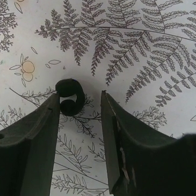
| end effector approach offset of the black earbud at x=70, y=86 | 0.9 cm |
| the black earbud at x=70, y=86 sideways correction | 0.7 cm to the left |
